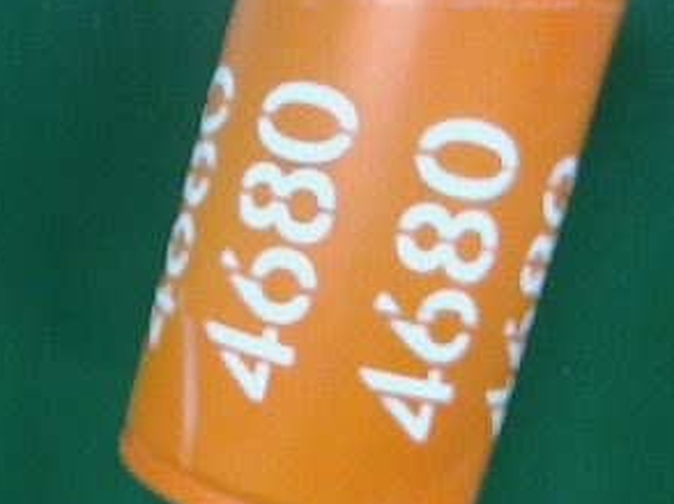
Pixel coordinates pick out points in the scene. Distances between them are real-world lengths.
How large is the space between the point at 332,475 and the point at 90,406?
0.045 m

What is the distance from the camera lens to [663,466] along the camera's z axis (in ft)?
0.539

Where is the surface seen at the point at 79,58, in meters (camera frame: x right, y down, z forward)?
(-0.036, -0.027, 0.147)

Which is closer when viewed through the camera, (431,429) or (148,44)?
(431,429)

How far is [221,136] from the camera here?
0.420 ft

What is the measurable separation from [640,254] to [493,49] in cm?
5.2

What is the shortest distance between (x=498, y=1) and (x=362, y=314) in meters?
0.038

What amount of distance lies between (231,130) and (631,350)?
71 mm

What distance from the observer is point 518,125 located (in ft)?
0.410

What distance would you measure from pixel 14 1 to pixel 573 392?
3.85 inches

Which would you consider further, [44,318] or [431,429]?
[44,318]

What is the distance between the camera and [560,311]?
0.524ft

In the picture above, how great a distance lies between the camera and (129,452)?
0.432 ft

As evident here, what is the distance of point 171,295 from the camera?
0.432 ft

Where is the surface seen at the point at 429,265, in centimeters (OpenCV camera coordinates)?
(1.0, 0.2, 12.3)

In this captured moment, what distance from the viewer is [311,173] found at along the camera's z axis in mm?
122

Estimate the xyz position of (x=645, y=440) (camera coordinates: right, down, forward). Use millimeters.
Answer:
(45, 28, 163)

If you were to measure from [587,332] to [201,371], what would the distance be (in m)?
0.063

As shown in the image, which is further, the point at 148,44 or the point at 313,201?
the point at 148,44

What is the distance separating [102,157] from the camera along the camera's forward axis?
14.9 centimetres

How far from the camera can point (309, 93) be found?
122 millimetres
